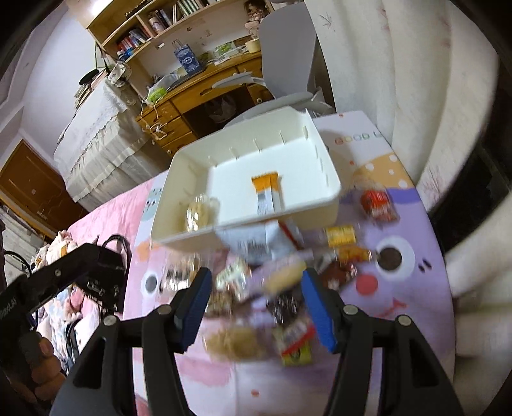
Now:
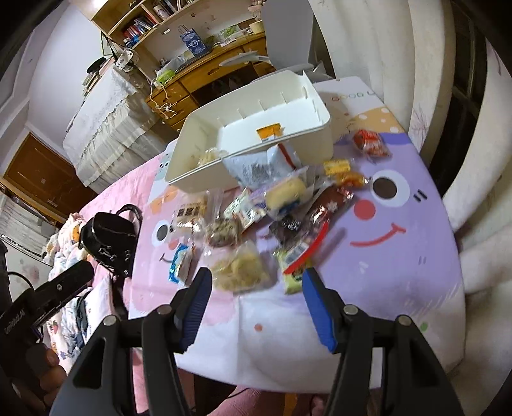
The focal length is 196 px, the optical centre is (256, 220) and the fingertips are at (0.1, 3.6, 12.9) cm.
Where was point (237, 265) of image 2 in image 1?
[231, 341]
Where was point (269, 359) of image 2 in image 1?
out of view
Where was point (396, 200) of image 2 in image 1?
[400, 273]
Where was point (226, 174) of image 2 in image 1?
[218, 239]
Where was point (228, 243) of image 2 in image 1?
[222, 316]
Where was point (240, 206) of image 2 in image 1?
[233, 277]
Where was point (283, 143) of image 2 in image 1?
[284, 219]
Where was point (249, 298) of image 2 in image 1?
[245, 367]
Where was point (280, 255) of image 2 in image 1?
[277, 333]
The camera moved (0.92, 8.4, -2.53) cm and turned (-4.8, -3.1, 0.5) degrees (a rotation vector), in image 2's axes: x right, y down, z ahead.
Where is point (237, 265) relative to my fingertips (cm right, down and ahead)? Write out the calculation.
In image 1: (231, 341)
Lens distortion: too large to triangulate
Estimated depth: about 26.1 cm
Right of the camera: about -2.7 cm
Down from the camera: about 6.1 cm
Offset = (right, down, depth) - fingertips = (-2.7, 6.1, 26.1) - (0.1, 3.6, 12.9) = (-2.8, 2.5, 13.2) cm
If I closed now, would that point be between the fingertips? no
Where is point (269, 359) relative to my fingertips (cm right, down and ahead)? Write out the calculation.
In image 1: out of view, so can't triangulate
Estimated depth: about 22.4 cm
Right of the camera: about 1.8 cm
Down from the camera: about 19.4 cm
Offset = (right, down, depth) - fingertips = (1.8, 19.4, 22.4) - (0.1, 3.6, 12.9) = (1.7, 15.8, 9.5) cm
If I closed now, would that point be between the fingertips? no
